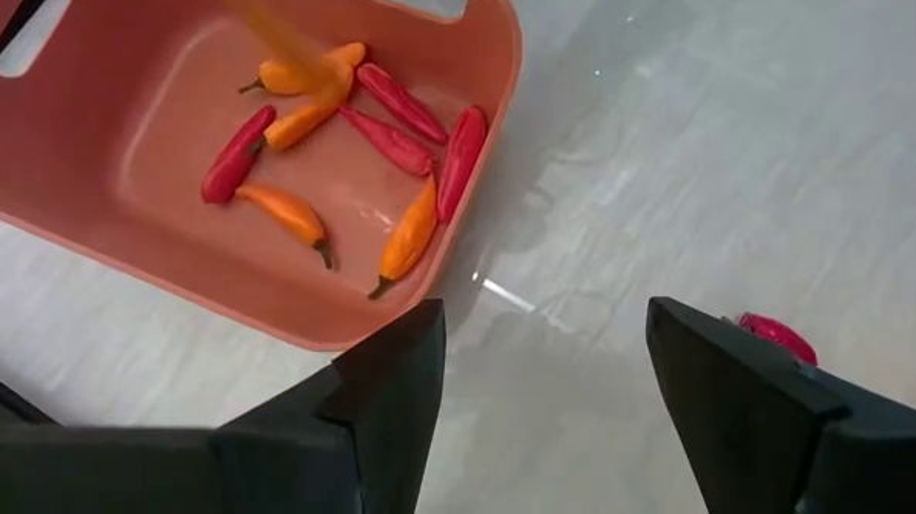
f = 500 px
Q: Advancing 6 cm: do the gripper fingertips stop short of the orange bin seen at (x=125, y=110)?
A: yep
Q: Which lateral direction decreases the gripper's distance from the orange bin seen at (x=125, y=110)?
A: left
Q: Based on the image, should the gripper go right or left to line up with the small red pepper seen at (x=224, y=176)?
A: left
